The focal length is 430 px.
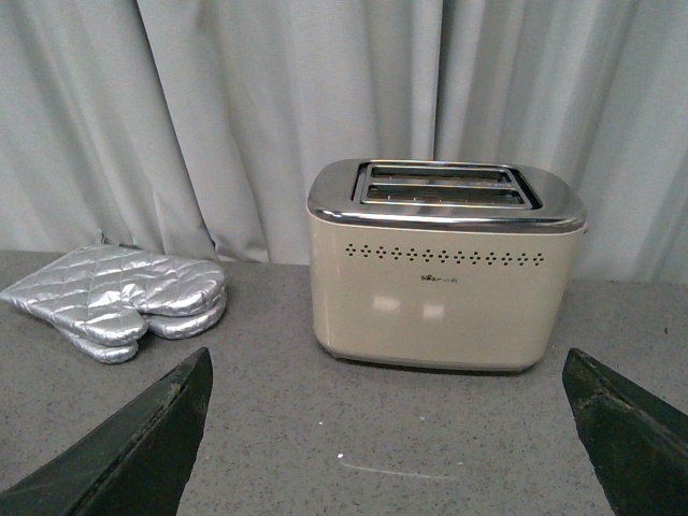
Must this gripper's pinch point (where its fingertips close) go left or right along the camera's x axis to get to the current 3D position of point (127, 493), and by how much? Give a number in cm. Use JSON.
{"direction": "left", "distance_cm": 4.2}

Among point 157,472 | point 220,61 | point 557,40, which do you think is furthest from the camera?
point 220,61

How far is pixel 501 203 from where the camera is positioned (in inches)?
15.13

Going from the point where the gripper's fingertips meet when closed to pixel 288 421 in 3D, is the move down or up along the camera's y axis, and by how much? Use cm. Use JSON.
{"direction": "down", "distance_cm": 12.8}

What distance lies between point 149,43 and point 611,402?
55.0 cm

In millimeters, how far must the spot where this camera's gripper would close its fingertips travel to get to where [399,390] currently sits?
356

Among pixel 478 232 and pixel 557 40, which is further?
pixel 557 40

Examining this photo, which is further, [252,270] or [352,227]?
[252,270]

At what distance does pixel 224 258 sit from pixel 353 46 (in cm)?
35.5

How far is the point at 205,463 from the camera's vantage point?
36.7 cm

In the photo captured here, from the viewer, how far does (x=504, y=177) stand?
450mm

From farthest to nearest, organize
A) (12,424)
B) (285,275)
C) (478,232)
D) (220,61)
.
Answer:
(285,275) → (220,61) → (12,424) → (478,232)

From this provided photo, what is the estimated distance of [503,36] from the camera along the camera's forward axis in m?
0.507

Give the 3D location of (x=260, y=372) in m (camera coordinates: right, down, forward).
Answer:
(-0.091, 0.118, 0.461)

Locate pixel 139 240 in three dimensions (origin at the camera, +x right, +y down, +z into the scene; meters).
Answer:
(-0.320, -0.036, 0.663)

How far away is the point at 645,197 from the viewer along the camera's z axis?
551 millimetres

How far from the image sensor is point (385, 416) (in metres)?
0.409

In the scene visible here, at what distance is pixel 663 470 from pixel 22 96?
0.711 meters

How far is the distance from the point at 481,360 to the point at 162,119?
1.544ft

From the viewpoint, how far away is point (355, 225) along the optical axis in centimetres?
37.1

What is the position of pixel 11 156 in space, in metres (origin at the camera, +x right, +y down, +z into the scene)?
(-0.465, -0.149, 0.591)

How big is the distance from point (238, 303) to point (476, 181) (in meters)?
0.335

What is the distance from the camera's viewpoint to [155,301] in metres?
0.508

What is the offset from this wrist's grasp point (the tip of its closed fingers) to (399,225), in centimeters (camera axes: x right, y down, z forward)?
(3.8, -5.5, 26.4)

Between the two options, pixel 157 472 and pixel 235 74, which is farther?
pixel 235 74

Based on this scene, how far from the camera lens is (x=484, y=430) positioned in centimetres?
39.5

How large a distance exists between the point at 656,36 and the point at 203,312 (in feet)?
2.026
